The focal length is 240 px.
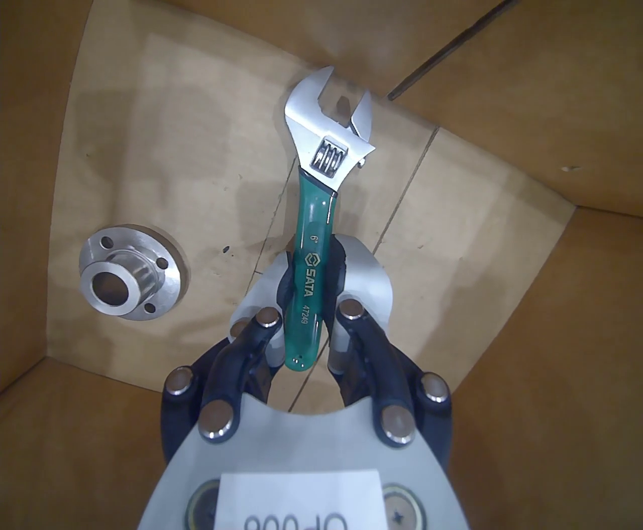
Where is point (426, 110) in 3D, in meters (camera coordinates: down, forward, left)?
(-0.076, 0.120, -0.060)

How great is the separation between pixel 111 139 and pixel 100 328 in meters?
0.13

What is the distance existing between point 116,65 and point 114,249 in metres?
0.10

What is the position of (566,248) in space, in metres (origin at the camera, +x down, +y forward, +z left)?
(-0.005, 0.155, -0.182)

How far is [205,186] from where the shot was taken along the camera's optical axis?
14.0 centimetres

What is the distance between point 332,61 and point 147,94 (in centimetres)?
10.0

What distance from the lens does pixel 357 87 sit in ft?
0.40

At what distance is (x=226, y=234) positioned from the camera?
0.490ft

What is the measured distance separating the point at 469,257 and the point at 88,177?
247 mm

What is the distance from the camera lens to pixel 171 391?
67 mm

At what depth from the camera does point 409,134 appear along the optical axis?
0.445ft

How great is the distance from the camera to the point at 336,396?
195mm

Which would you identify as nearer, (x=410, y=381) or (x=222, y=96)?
(x=410, y=381)

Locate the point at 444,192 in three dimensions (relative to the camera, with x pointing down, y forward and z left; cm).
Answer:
(-4.0, 14.8, -8.4)

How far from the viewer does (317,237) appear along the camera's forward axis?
119 mm

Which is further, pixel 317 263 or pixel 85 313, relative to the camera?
pixel 85 313

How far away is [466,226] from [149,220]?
0.20 m

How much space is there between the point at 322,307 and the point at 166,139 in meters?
0.13

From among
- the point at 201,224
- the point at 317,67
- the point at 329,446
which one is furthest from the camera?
the point at 201,224

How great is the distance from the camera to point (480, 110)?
0.10 m

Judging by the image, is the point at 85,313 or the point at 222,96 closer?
the point at 222,96

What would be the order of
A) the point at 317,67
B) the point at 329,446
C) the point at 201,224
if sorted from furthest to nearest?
1. the point at 201,224
2. the point at 317,67
3. the point at 329,446

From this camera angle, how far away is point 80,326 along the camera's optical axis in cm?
16.0
